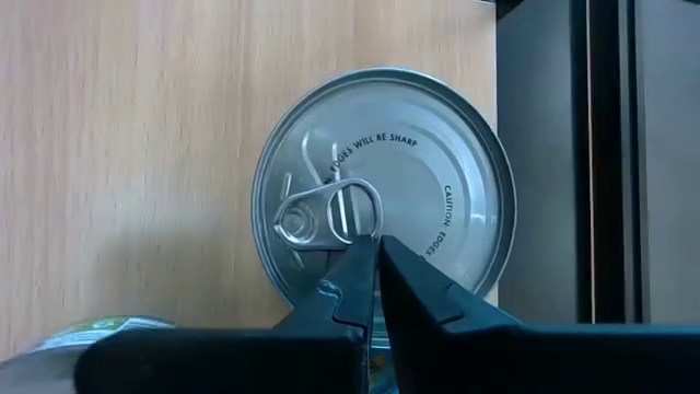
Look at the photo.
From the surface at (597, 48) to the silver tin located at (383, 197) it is 0.205 metres.
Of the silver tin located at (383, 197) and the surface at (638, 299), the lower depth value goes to the silver tin located at (383, 197).
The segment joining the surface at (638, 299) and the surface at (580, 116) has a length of 0.122 metres.
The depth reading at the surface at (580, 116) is 0.224 metres.
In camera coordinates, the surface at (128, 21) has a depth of 0.126 metres.
